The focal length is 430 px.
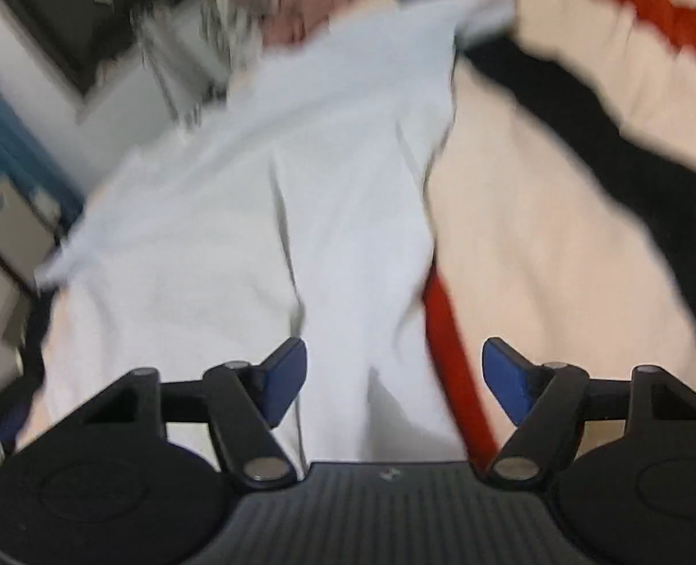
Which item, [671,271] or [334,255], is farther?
[334,255]

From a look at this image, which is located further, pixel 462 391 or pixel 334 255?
pixel 334 255

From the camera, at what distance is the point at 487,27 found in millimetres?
388

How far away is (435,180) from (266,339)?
0.528 feet

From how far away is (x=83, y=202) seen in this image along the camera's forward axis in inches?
73.93

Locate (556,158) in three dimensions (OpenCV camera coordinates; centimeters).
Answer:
(13.0, -7.7, 23.6)

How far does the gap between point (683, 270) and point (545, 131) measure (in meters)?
0.141

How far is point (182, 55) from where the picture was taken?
137.2cm

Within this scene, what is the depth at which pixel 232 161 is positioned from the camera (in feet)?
1.562

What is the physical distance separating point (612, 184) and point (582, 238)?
3.9cm

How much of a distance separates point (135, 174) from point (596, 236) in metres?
0.663

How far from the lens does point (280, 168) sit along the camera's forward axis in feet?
1.312

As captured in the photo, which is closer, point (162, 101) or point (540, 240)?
point (540, 240)

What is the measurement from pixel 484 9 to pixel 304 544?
1.777 feet

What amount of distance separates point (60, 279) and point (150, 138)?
1450mm

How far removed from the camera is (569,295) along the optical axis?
0.635 ft

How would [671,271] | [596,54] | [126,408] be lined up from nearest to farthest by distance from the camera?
1. [126,408]
2. [671,271]
3. [596,54]

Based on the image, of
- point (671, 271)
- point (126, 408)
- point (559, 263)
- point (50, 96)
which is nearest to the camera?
point (126, 408)

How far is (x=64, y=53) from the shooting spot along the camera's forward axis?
1.482 metres

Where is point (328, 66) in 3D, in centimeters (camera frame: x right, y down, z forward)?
(-3.0, -27.4, 49.6)

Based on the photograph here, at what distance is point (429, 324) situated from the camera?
23.1 cm

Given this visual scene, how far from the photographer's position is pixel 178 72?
4.833ft

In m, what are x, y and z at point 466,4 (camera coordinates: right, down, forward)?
(0.141, -0.347, 0.438)
